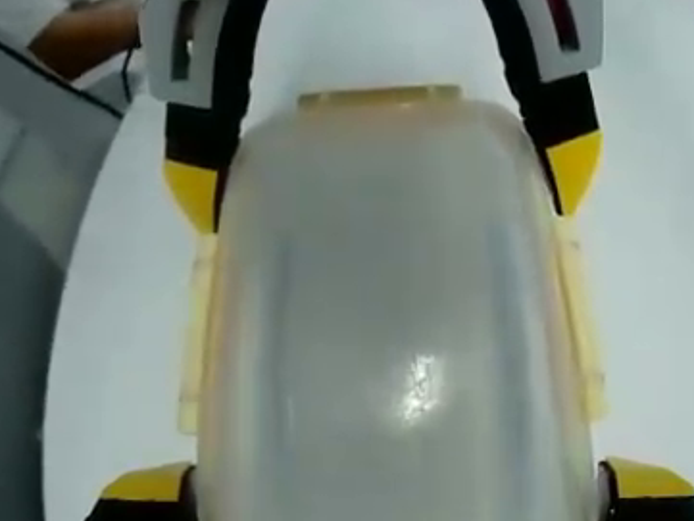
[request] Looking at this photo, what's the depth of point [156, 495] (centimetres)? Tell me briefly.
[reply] 8.2 cm.
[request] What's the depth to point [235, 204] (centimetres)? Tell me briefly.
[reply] 14.1 cm from the camera.
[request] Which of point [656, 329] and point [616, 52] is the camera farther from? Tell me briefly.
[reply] Point [616, 52].
